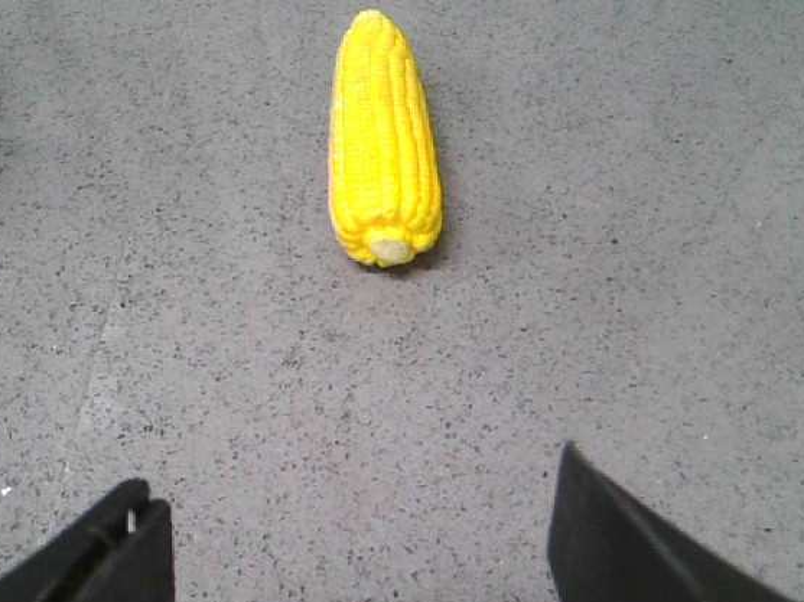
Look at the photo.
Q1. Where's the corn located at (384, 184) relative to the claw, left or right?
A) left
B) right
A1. B) right

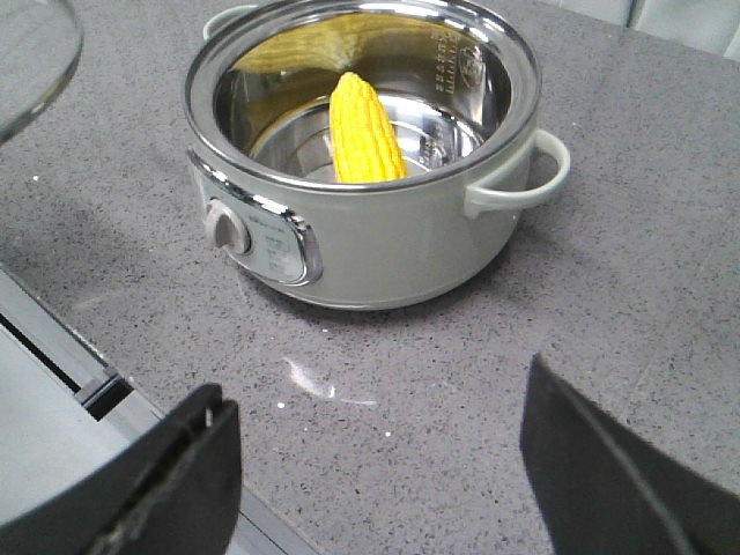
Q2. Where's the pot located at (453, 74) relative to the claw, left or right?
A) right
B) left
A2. A) right

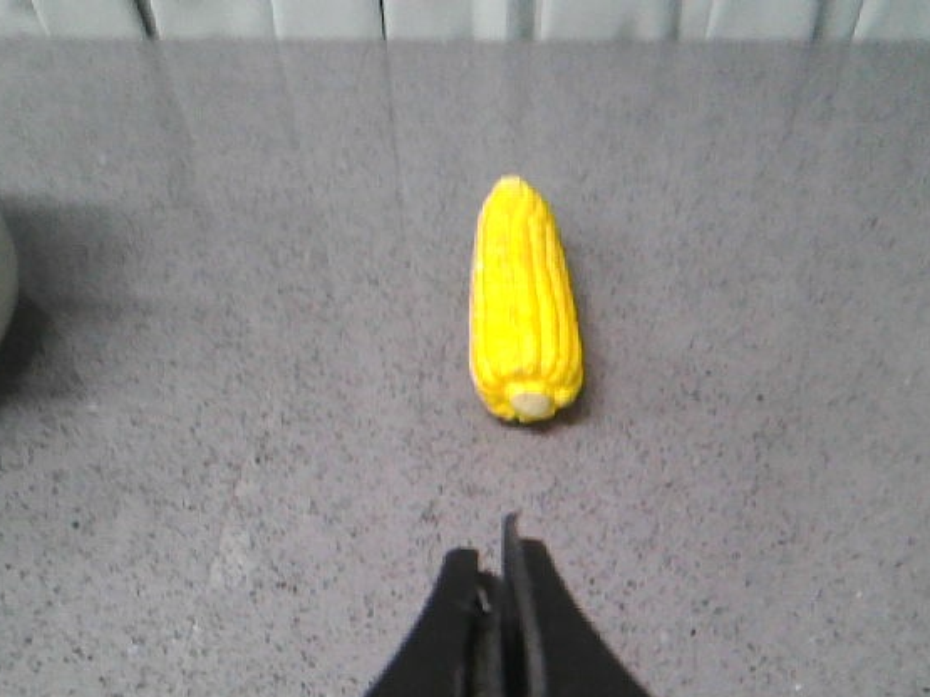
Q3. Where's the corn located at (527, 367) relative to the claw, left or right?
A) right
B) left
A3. A) right

